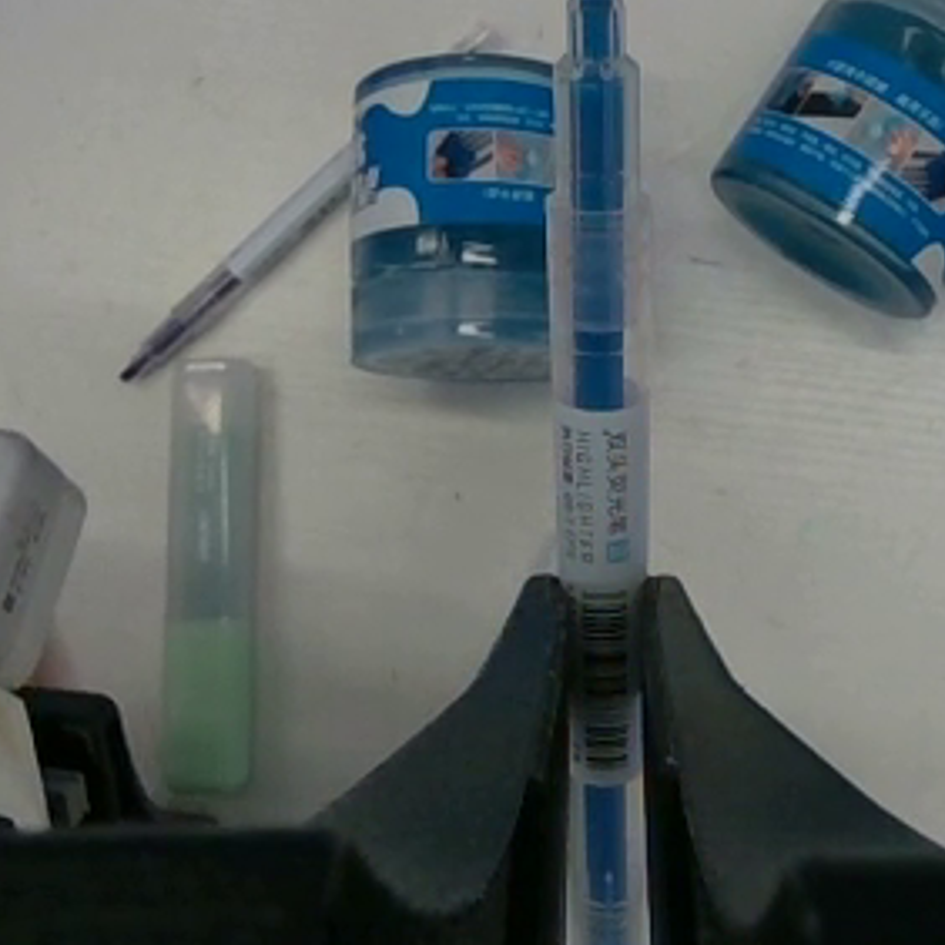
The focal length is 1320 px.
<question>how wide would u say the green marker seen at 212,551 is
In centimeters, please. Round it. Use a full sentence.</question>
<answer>The width across the green marker seen at 212,551 works out to 2 cm.</answer>
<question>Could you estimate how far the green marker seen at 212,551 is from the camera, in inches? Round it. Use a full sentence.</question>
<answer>The distance from the camera to the green marker seen at 212,551 is 14 in.</answer>
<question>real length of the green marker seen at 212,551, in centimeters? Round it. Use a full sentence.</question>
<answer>The physical length of the green marker seen at 212,551 comes to roughly 12 cm.</answer>
